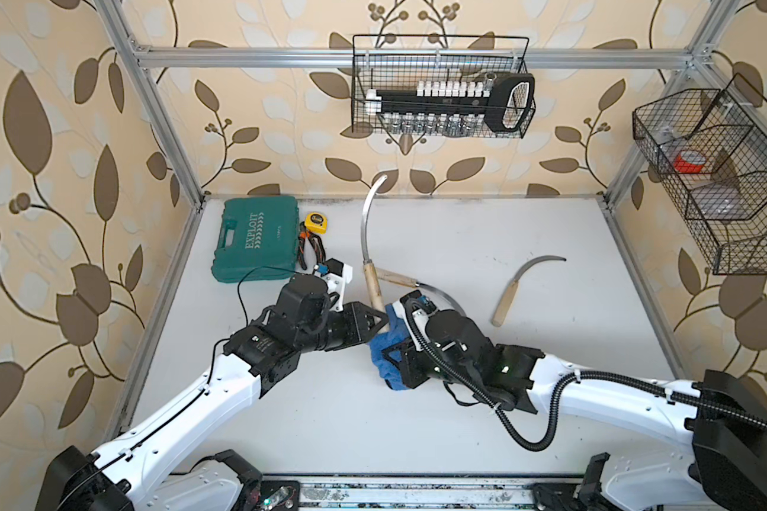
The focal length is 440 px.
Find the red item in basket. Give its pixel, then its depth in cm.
(680, 165), 82.5 cm
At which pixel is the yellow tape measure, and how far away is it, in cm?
(315, 221), 115.1 cm
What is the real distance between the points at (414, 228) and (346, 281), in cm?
52.8
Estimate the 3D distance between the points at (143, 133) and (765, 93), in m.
1.289
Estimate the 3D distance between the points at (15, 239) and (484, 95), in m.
0.826
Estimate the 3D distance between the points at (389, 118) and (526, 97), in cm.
27.0
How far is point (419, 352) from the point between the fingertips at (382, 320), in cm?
10.2
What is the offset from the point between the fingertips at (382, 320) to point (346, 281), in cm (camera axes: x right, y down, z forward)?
-6.0, -7.3, -3.8
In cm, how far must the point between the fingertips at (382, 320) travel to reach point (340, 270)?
12.1
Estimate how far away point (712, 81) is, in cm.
86.3
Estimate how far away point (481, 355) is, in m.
0.612
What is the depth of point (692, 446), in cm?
42.0
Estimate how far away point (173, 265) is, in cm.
115.2
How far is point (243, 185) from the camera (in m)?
1.240
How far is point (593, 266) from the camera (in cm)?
109.3
